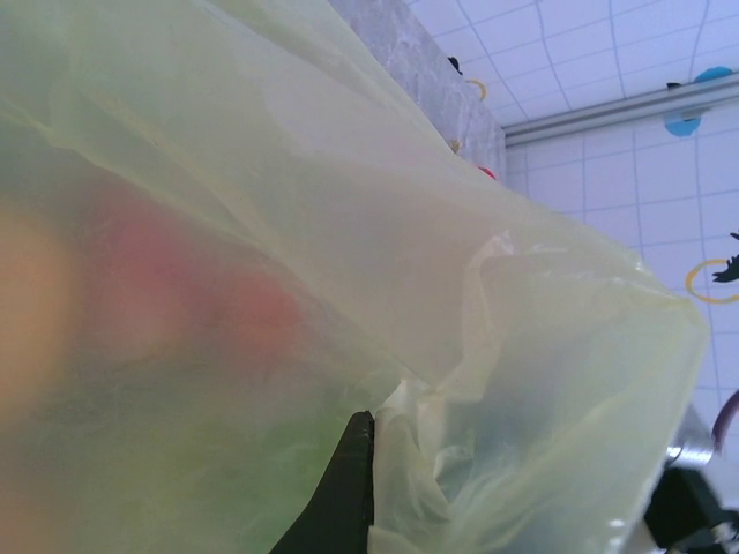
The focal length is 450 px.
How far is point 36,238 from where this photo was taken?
0.178 meters

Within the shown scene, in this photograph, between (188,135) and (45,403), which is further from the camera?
(188,135)

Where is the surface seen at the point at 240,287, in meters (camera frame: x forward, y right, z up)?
(0.241, -0.068, -0.005)

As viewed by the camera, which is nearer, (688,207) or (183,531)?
(183,531)

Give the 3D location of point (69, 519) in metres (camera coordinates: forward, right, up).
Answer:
(0.170, -0.114, -0.092)

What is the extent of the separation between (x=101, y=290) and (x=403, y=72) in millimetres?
388

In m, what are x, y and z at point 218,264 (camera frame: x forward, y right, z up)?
(0.235, -0.078, 0.007)

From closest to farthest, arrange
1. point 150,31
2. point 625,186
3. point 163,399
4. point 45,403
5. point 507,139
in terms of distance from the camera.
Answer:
point 45,403, point 163,399, point 150,31, point 625,186, point 507,139

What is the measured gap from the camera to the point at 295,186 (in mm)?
255

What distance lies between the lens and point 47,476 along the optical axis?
0.169 m

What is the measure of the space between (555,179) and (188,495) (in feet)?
2.572

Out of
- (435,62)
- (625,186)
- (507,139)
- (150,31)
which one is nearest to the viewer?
(150,31)

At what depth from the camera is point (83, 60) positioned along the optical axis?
0.658 feet

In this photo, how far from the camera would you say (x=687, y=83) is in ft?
2.239

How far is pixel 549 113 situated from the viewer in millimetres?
779

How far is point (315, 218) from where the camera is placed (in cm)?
25.4

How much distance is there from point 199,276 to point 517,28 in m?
0.538

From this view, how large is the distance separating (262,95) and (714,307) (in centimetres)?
71.6

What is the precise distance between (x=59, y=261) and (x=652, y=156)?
0.821 metres

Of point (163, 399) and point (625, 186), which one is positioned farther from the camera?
point (625, 186)

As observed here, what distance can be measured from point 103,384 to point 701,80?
854 millimetres

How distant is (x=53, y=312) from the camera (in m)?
0.178

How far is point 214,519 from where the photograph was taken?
194 mm
